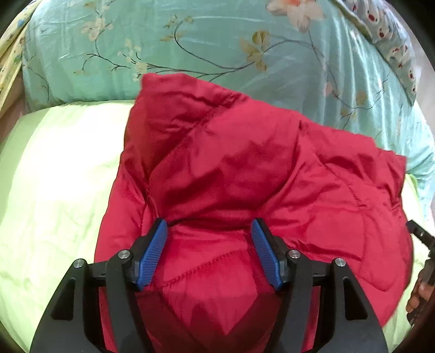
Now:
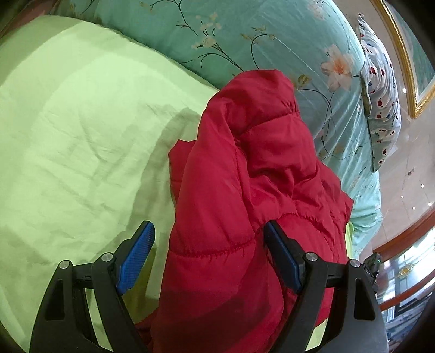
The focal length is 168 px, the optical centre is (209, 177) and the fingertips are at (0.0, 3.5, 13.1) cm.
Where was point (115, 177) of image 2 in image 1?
[89, 236]
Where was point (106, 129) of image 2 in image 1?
[76, 200]
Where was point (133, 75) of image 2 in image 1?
[92, 139]
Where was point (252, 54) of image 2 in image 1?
[185, 49]
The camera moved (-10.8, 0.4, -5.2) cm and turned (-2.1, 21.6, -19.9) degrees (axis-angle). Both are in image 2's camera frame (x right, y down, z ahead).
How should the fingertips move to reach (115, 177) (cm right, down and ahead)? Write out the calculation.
Match in image 1: (89, 236)
Lens distortion: too large to triangulate
Depth by eye: about 13.2 cm
Right of the camera: about -8.4 cm
Down from the camera: about 0.0 cm
Offset = (right, down, depth) - fingertips = (-8.4, 0.0, 13.2) - (0.0, 3.5, 13.1) = (-8.4, -3.5, 0.1) cm
Between the fingers? no
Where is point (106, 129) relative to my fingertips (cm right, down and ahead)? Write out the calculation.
Match in image 1: (76, 200)
Lens distortion: too large to triangulate
Depth by eye: about 13.8 cm
Right of the camera: about -10.2 cm
Down from the camera: about -4.7 cm
Offset = (right, down, depth) - fingertips = (-10.2, -4.7, 13.8) - (0.0, 3.5, 13.1) = (-10.2, -8.2, 0.7) cm
Between the fingers? no
